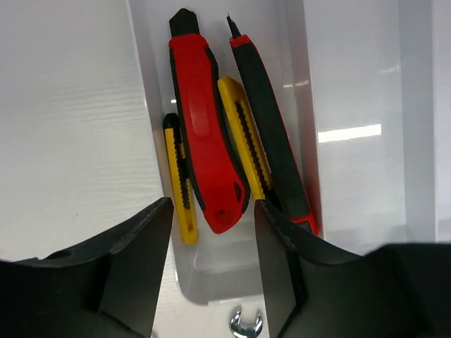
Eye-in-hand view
Follow the gripper's pointing line: does it get within 2 cm of the red cutter at column 205, row 140? -> yep
The larger yellow cutter at column 241, row 134 is on the left or the right of the end effector? -> Right!
How far away does the red cutter at column 205, row 140 sit from the point where this was shot? -> That's 18.9 cm.
How far the fingers are from the wrench at column 245, row 325? -> 14.6 cm from the fingertips.
How far does the TCP still need to travel forward to reach the level of the larger yellow cutter at column 241, row 134? -> 5.8 cm or so.
